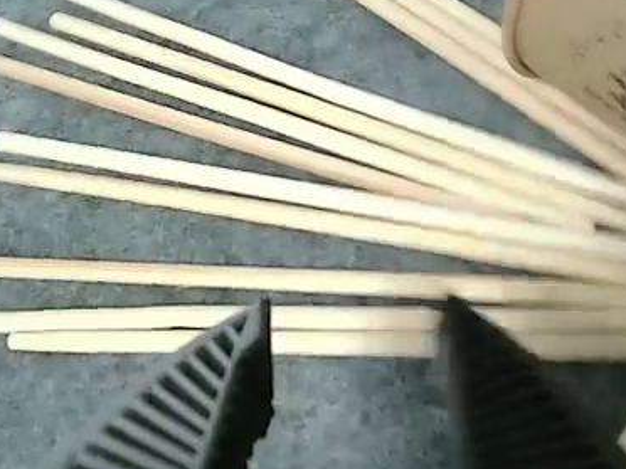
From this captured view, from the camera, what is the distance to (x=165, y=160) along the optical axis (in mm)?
203

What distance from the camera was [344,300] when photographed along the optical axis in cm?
17.8

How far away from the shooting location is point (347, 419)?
0.549 feet

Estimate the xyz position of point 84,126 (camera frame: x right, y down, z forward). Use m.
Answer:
(-0.065, -0.031, 0.218)

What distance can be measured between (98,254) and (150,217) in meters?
0.02

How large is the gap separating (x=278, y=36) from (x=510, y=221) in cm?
8.7

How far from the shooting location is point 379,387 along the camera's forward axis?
168 mm

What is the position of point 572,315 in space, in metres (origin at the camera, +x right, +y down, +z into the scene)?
(0.055, 0.017, 0.161)

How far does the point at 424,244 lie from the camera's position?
6.93 inches

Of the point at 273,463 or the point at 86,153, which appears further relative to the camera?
the point at 86,153

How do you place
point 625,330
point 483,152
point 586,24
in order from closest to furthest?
point 586,24
point 625,330
point 483,152

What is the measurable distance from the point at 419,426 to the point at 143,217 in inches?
3.52

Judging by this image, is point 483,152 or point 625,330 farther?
point 483,152

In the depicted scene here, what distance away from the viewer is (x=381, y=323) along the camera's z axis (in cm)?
17.1

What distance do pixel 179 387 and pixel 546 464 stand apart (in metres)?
0.05

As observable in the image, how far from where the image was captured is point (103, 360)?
0.19 metres

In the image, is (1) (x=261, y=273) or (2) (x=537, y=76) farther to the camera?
(1) (x=261, y=273)

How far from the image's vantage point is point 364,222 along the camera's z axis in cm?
18.2

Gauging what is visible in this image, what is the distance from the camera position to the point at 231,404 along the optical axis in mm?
105

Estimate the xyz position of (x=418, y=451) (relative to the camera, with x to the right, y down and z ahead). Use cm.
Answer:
(2.2, 4.5, 16.1)

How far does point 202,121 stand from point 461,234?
0.255 feet

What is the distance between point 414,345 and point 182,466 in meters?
0.08

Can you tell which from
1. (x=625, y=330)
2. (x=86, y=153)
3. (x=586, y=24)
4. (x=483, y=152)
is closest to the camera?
(x=586, y=24)
